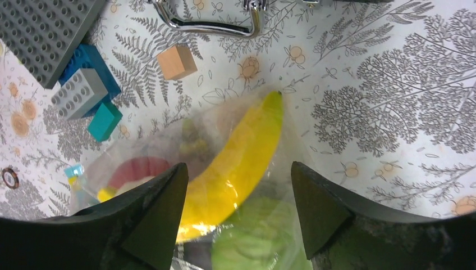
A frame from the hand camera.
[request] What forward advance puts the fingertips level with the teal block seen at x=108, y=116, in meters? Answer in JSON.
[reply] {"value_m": 0.126}
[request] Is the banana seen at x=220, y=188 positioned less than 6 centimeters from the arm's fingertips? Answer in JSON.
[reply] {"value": true}
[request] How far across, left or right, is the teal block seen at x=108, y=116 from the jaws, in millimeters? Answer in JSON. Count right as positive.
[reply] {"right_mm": -160}
